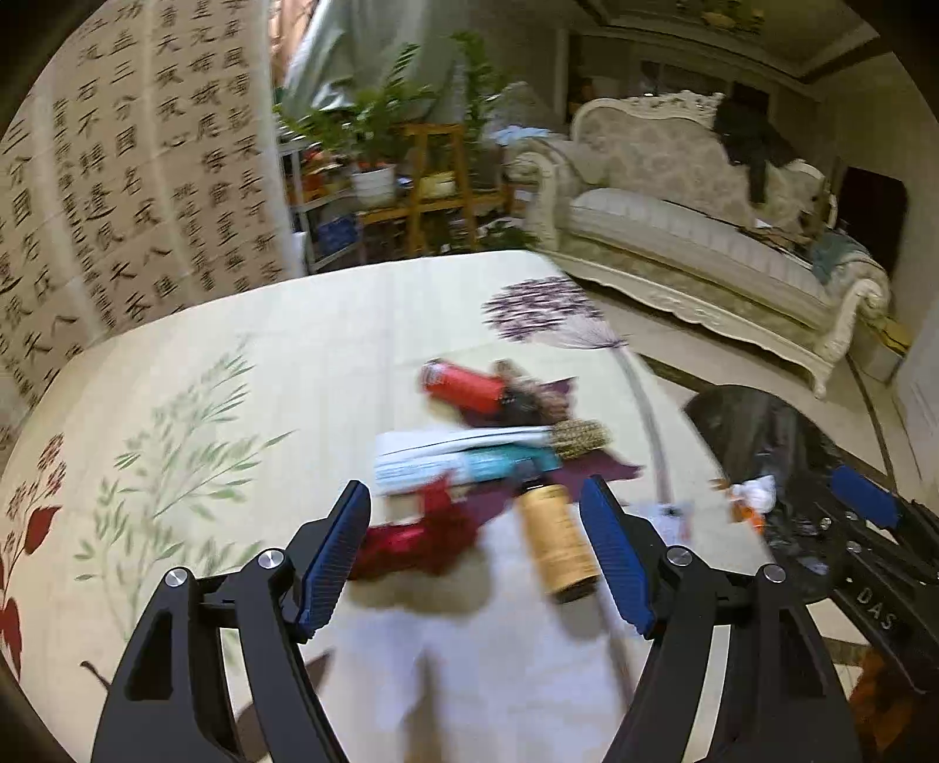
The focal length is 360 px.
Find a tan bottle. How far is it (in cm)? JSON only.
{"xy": [557, 543], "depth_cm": 13.8}
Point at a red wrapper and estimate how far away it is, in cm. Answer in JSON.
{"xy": [422, 534], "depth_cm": 13.4}
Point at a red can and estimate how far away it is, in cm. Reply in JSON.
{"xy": [463, 385], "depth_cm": 21.1}
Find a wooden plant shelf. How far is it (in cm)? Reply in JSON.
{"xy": [440, 205], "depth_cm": 109.9}
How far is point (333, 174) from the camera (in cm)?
111.8
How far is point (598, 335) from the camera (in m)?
0.28
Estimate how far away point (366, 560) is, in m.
0.14
